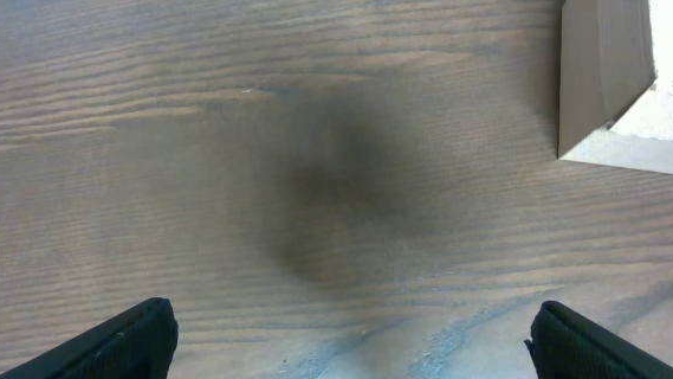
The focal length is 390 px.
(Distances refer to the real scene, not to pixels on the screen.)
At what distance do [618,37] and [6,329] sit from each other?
437 mm

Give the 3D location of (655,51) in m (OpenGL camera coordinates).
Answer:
(0.148, 0.064, -0.171)

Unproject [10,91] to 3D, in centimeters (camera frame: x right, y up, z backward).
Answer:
(-28.5, 8.5, -34.1)

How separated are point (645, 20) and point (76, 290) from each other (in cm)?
38.7

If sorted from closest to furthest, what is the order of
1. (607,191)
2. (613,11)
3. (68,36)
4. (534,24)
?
(613,11)
(607,191)
(534,24)
(68,36)

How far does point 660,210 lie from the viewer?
0.826 ft

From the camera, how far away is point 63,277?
28.7 cm

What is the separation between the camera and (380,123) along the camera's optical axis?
293 millimetres

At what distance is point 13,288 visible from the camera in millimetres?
289

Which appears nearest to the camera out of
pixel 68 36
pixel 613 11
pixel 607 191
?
pixel 613 11

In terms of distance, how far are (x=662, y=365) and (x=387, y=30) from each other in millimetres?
300

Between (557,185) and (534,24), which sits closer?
(557,185)

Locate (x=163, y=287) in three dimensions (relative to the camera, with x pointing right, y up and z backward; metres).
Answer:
(-0.122, -0.069, -0.276)

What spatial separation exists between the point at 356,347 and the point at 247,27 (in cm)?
27.1

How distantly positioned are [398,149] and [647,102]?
0.150 meters

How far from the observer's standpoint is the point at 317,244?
27.2cm

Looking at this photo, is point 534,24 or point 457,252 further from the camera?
point 534,24

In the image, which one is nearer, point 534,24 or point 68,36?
point 534,24

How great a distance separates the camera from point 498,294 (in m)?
0.250

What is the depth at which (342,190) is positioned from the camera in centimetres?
28.2

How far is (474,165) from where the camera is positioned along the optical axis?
0.903ft

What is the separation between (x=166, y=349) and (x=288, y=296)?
0.167 m

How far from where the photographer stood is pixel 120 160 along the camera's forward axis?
309 millimetres
